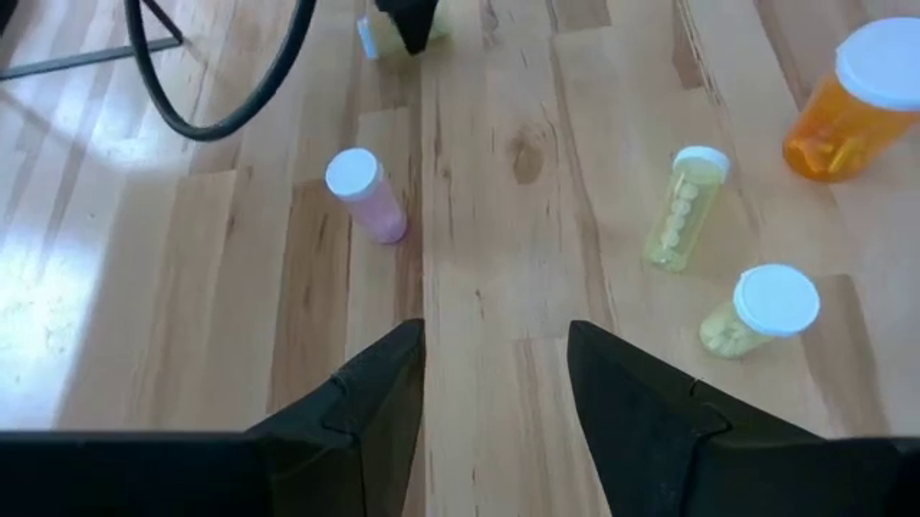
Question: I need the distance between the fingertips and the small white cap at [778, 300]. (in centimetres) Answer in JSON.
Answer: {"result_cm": 11.7}

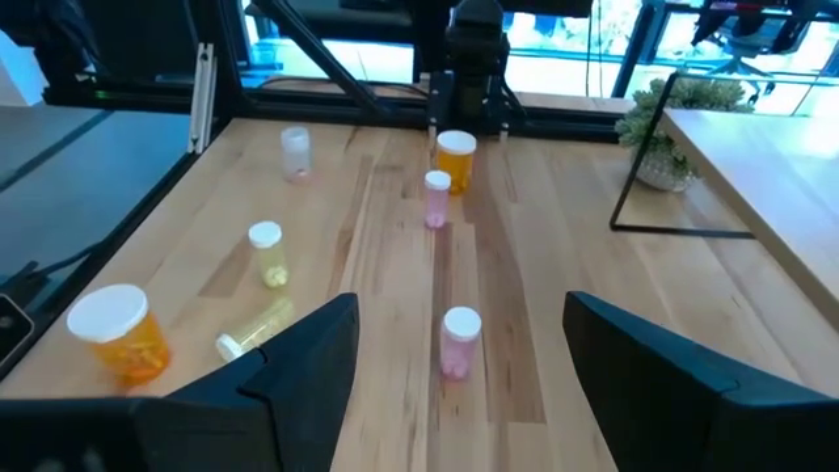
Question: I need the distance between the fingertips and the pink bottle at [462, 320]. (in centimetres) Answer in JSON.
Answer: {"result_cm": 19.7}

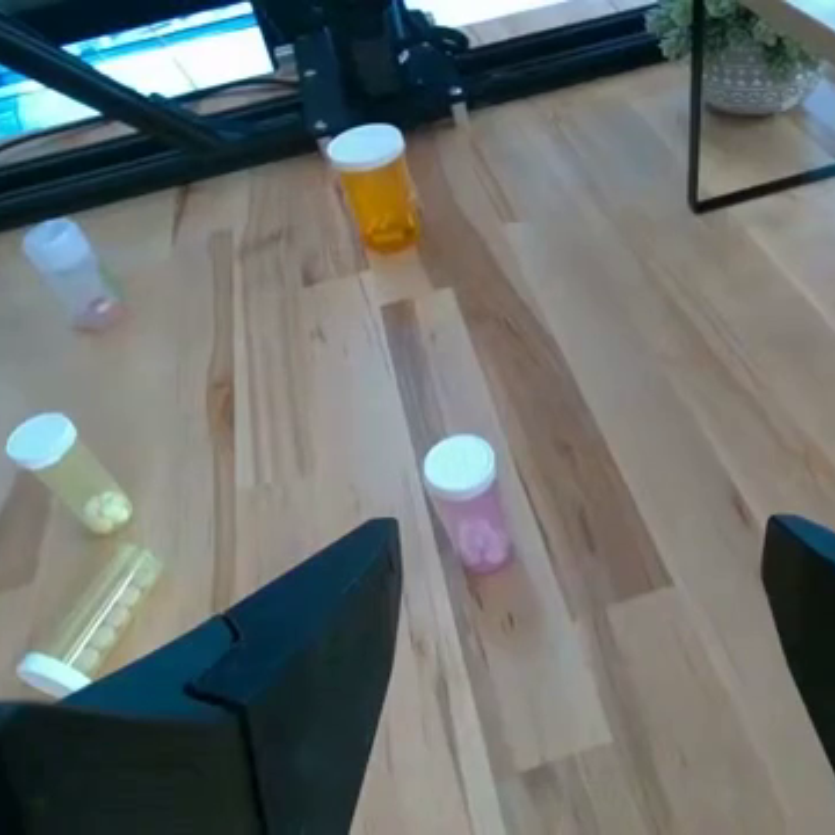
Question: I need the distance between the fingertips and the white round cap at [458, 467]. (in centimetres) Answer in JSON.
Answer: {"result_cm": 16.9}

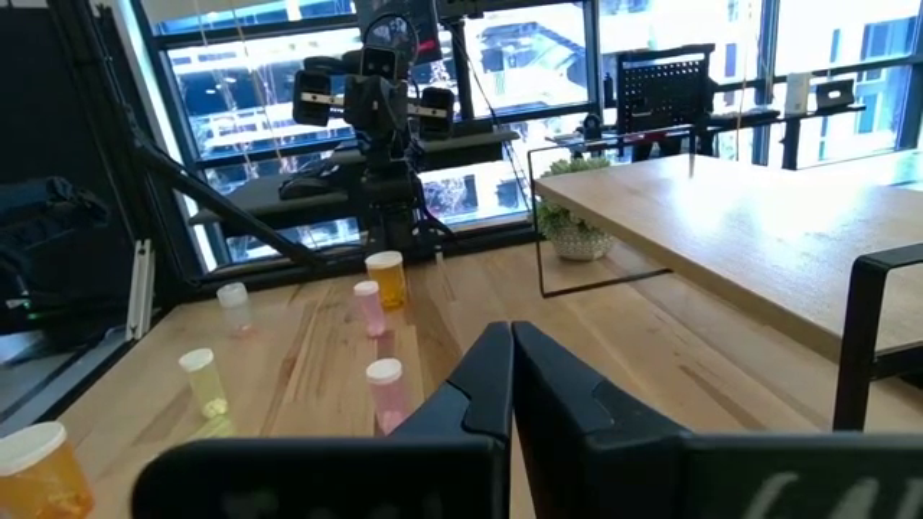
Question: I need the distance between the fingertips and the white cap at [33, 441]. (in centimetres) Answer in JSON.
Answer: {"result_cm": 38.0}

